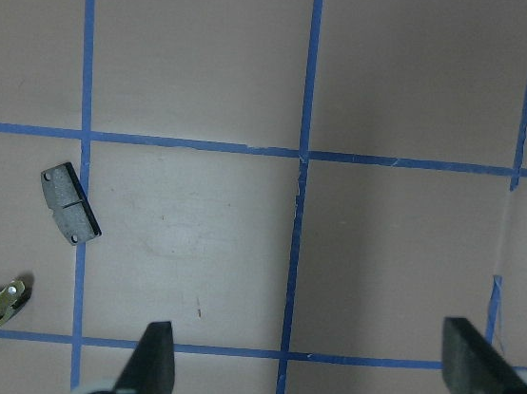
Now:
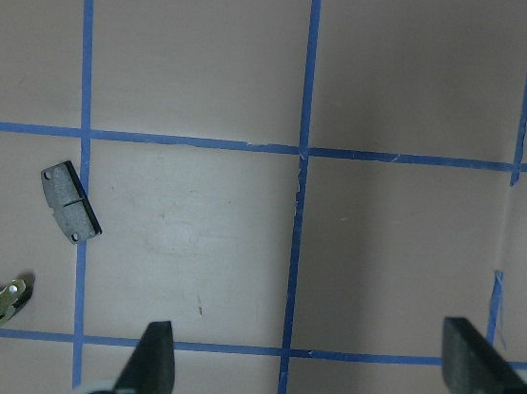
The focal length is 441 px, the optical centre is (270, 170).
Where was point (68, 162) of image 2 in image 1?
[69, 164]
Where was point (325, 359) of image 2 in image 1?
[324, 362]
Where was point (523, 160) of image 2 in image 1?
[523, 165]
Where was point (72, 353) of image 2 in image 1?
[71, 354]
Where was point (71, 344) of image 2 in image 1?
[70, 345]
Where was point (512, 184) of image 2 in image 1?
[511, 189]
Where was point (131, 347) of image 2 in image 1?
[130, 349]
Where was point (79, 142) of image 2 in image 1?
[79, 144]
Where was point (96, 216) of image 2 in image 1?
[96, 218]
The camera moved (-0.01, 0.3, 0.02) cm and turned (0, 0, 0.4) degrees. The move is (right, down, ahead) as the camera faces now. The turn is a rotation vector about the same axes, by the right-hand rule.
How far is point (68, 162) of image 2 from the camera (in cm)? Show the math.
In image 1: (69, 164)
Lens distortion: small
Corrected for the turn = (69, 164) rotated by (0, 0, -0.4) degrees = (69, 165)
Parallax in y = 165 - 162 = 3 px, too small to triangulate
Depth ~ 48.2 cm
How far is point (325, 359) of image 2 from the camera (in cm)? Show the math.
In image 1: (324, 362)
Lens distortion: small
Corrected for the turn = (324, 362) rotated by (0, 0, -0.4) degrees = (325, 362)
Parallax in y = 362 - 359 = 3 px, too small to triangulate
Depth ~ 52.0 cm
